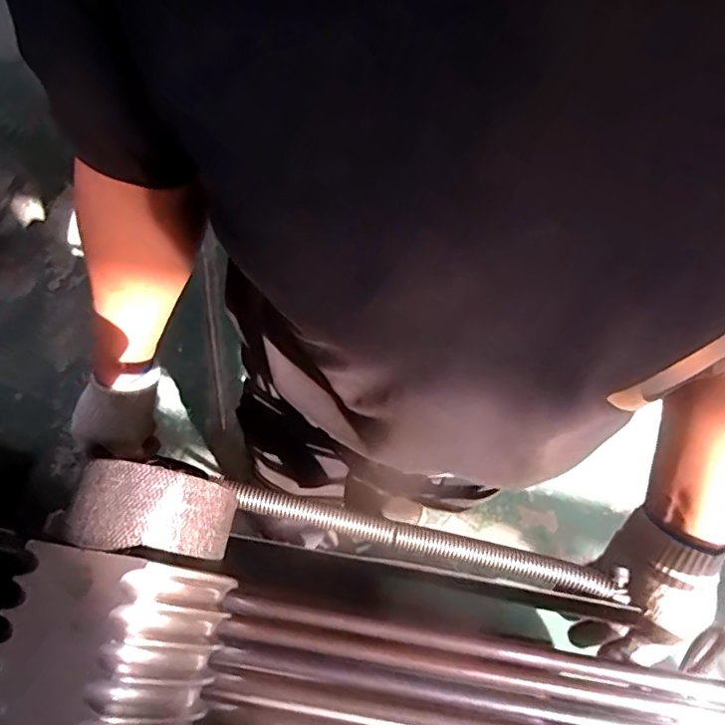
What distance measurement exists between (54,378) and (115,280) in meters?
1.141

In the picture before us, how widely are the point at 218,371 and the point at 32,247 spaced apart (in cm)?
71.0

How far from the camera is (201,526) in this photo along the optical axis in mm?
232

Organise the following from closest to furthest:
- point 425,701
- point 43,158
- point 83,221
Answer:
point 425,701 < point 83,221 < point 43,158

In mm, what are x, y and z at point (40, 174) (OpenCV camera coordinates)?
(-942, -549, 1652)

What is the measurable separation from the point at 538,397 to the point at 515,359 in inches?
0.92

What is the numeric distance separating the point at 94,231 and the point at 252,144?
0.243 meters

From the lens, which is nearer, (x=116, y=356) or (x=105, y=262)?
(x=105, y=262)

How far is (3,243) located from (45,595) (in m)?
1.710

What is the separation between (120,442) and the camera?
568 mm

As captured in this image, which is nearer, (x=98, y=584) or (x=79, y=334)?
(x=98, y=584)

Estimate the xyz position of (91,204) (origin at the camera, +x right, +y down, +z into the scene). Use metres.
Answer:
(-0.211, -0.123, 0.439)

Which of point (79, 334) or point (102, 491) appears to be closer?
point (102, 491)

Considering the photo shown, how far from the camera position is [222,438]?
1423 mm

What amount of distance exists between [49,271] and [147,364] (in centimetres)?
115.1

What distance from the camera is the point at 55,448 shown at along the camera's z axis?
4.601 ft

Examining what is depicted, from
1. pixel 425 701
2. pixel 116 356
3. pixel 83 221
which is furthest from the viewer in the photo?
pixel 116 356

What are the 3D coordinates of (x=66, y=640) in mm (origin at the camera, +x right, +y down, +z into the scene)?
(-106, 99, 202)

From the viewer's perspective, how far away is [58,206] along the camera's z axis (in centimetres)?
162.8

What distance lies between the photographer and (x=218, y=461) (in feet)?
4.632

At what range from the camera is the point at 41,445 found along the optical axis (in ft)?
4.606

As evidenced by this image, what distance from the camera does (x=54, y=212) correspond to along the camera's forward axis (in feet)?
5.304

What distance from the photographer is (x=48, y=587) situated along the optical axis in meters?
0.210
